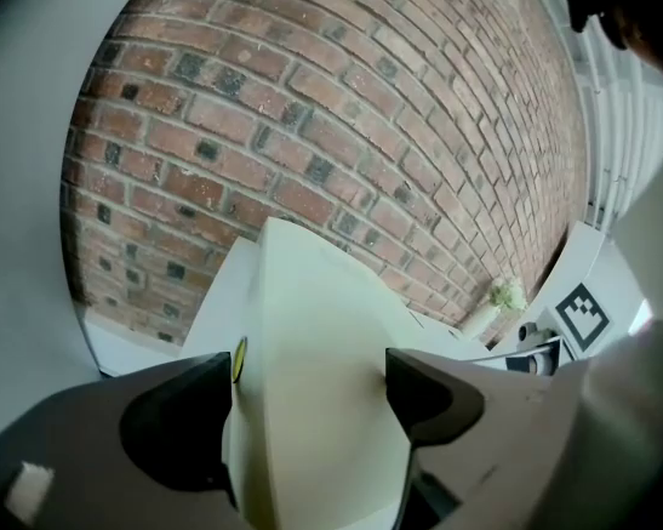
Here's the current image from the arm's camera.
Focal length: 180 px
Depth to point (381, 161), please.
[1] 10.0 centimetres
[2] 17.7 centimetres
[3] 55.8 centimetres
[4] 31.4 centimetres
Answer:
4
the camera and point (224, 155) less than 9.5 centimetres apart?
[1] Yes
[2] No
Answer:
2
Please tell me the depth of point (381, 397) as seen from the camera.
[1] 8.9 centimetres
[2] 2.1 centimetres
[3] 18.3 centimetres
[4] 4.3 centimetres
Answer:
1
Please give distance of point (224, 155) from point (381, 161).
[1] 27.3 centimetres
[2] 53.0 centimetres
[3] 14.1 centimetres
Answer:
1
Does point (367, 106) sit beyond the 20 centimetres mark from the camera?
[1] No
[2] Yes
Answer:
2
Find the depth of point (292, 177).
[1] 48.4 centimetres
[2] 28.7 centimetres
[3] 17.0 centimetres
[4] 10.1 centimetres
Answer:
2
